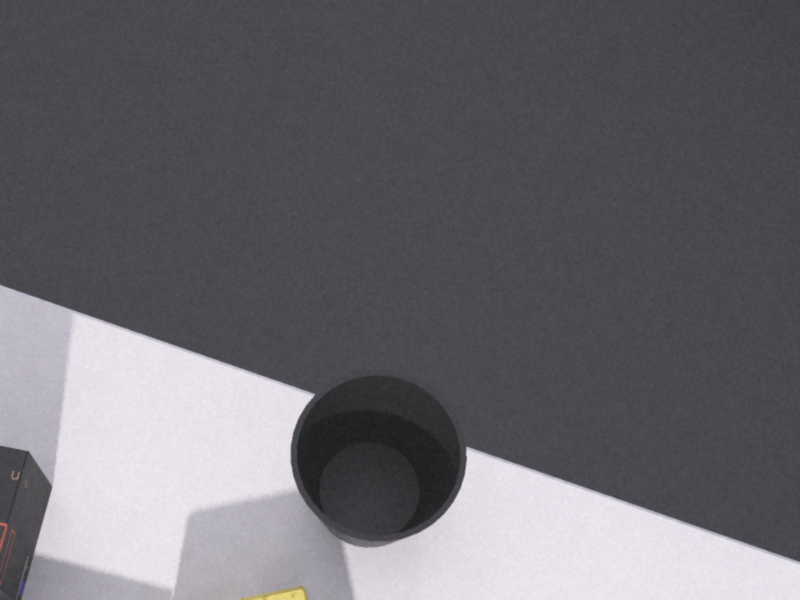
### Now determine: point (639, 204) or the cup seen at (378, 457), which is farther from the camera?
Point (639, 204).

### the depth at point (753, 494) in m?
About 1.47 m.

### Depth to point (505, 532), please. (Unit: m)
About 0.73 m.

